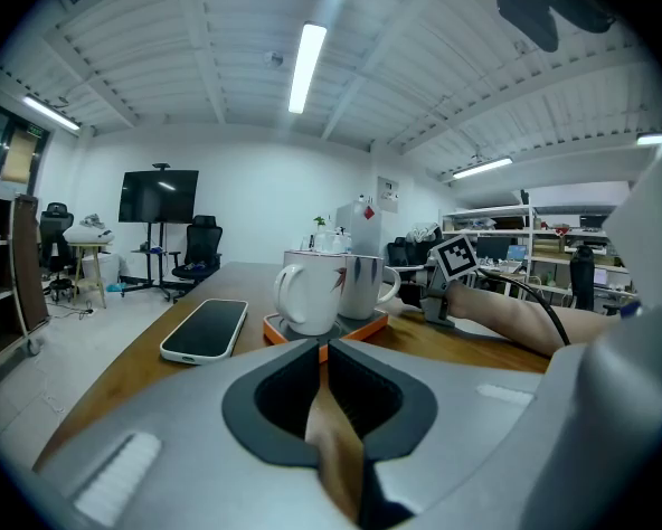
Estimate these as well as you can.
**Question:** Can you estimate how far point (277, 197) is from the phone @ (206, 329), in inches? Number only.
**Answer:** 103.1

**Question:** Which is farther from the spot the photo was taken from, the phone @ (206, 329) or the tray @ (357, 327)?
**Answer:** tray

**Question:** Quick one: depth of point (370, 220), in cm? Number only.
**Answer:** 237.6

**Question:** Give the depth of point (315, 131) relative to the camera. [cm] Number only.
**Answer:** 248.4

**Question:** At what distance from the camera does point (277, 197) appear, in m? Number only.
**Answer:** 2.430

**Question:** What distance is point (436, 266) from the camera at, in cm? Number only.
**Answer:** 28.2

